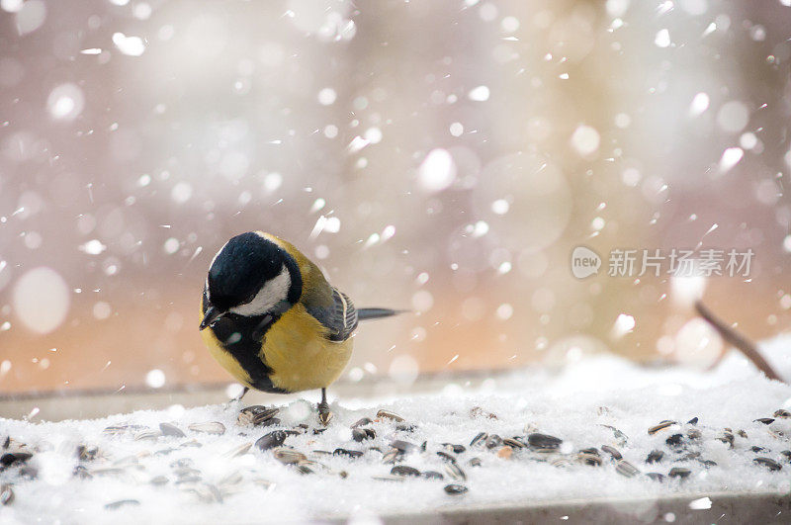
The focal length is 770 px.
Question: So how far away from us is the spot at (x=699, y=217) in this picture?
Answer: around 460 mm

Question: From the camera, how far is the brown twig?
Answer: around 311 mm

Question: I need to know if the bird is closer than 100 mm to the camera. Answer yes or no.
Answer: no

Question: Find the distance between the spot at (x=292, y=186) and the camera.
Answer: around 435 mm

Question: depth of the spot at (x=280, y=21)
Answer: around 427 mm

